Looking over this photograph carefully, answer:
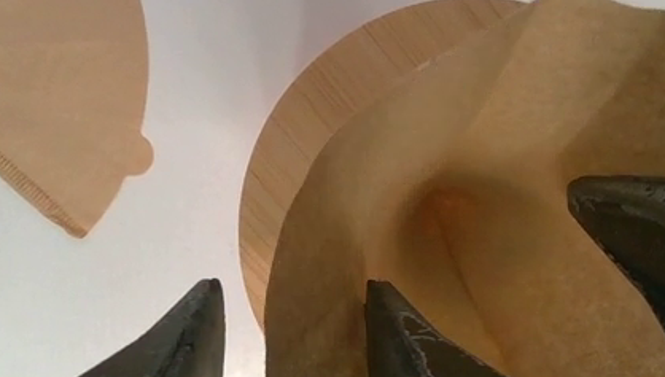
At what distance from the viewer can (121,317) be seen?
0.32 m

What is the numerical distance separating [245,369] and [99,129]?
0.13m

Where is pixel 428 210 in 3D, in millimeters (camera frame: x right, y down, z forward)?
(26, 6, 185)

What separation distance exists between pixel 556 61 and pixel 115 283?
9.30 inches

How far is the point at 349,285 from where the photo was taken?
5.68 inches

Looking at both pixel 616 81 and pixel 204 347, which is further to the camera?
pixel 616 81

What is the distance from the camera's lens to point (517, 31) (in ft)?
0.45

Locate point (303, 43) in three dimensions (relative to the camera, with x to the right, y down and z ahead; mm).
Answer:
(-14, -65, 310)

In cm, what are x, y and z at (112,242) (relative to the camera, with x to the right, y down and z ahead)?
(-10.2, 2.5, 31.1)

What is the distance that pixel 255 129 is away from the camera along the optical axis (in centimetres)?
31.2

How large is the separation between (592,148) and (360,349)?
0.222 ft

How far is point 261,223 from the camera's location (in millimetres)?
176

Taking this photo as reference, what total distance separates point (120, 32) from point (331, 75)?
0.535 ft

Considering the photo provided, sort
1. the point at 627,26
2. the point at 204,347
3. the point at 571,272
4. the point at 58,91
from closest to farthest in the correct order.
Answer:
1. the point at 204,347
2. the point at 627,26
3. the point at 571,272
4. the point at 58,91

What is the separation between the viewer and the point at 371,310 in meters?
0.13

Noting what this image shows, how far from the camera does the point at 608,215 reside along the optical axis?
141 mm

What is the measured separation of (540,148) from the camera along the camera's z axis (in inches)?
6.35

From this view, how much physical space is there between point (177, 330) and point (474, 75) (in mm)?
79

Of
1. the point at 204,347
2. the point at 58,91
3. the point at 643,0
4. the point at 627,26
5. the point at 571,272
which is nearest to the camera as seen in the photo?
the point at 204,347

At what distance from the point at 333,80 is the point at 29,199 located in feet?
0.63

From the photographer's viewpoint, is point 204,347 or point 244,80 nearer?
point 204,347

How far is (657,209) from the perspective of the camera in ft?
0.41

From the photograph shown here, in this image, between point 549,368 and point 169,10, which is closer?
point 549,368
